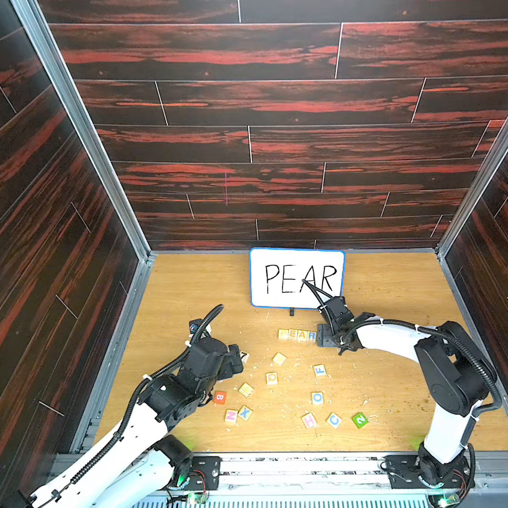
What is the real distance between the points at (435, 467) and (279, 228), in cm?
83.5
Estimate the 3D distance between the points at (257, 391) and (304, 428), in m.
0.16
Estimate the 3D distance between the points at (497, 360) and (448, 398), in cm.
60.2
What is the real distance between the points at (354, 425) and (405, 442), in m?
0.13
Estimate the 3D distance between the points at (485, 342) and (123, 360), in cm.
114.3
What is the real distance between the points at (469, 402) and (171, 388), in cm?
48.9
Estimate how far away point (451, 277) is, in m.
1.20
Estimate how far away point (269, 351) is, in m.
0.95
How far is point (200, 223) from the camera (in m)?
1.13
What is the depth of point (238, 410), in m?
0.83
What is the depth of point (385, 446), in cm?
79.3
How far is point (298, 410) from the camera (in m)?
0.85
